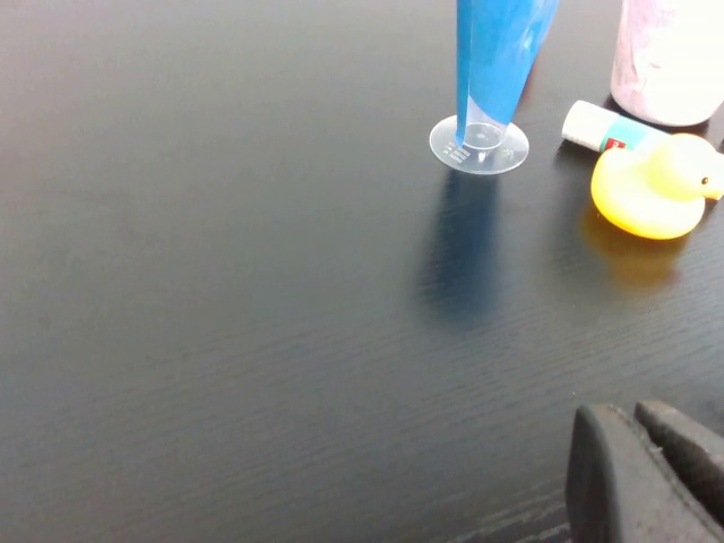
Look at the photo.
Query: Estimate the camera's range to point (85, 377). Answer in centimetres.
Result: 25.0 centimetres
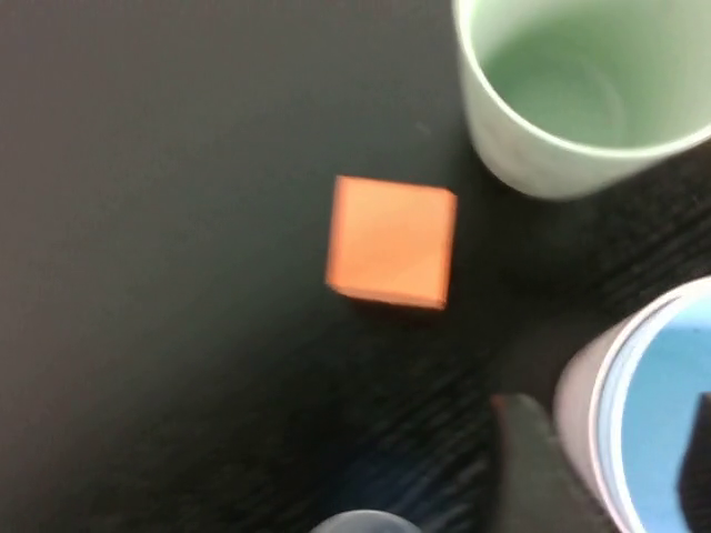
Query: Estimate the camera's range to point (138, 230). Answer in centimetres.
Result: 27.7 centimetres
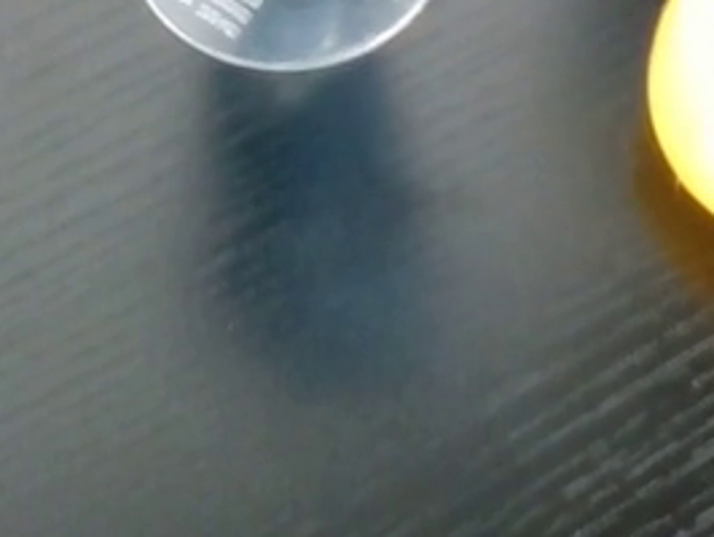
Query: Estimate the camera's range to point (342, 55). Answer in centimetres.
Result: 26.4 centimetres
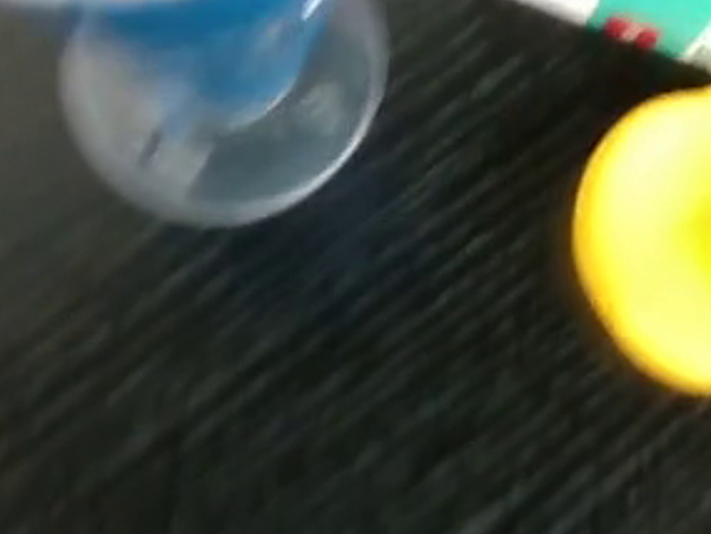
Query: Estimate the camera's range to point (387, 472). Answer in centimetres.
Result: 24.7 centimetres
